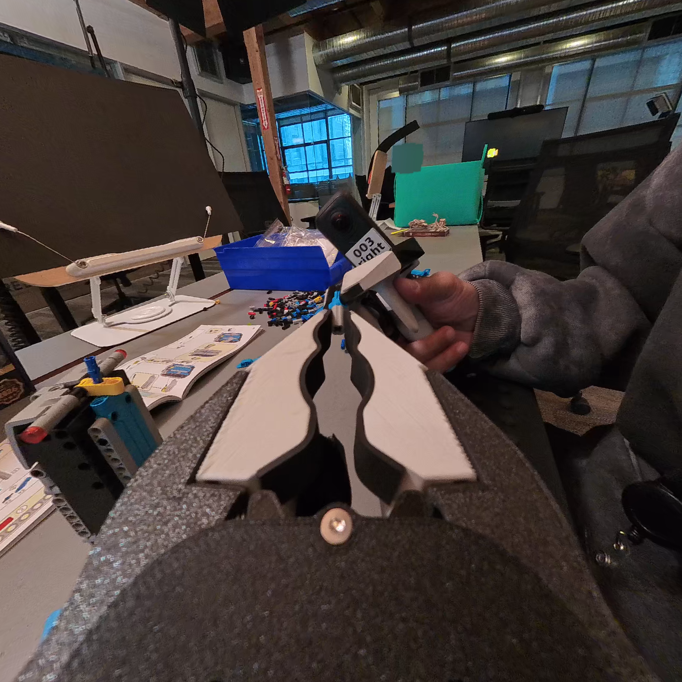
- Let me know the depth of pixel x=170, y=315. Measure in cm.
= 58.2
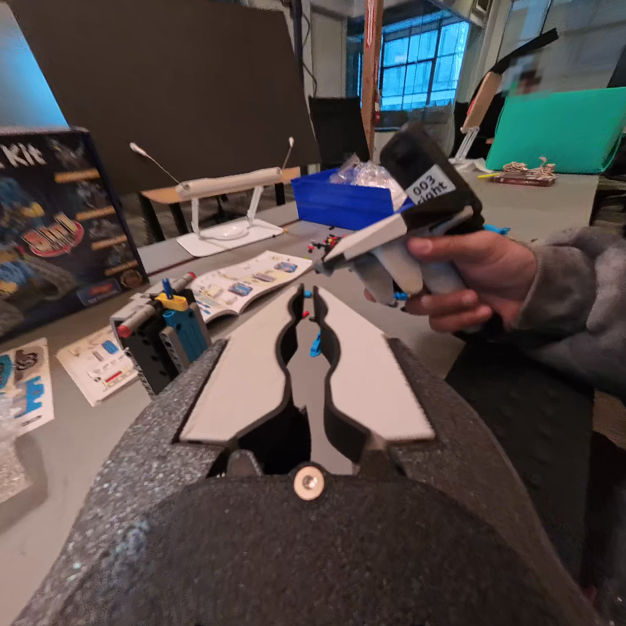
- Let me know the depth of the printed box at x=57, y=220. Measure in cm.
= 34.0
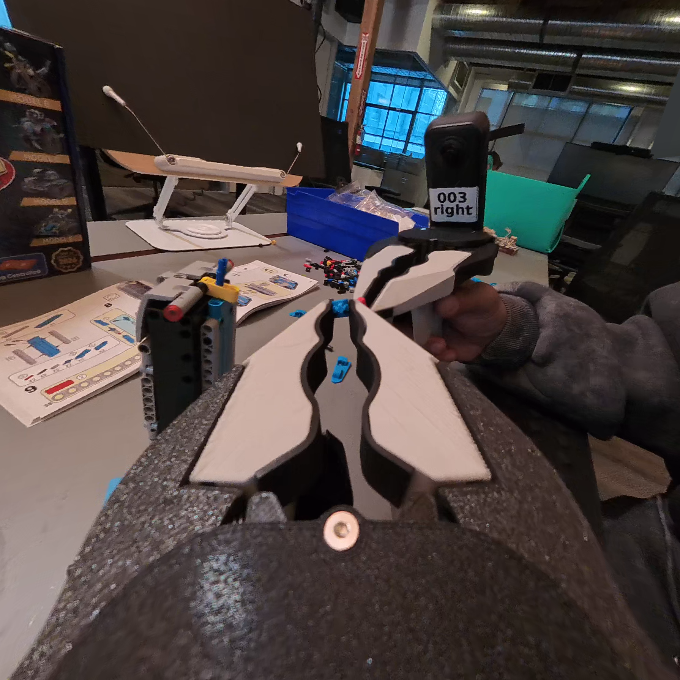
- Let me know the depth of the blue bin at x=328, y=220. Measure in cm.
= 65.1
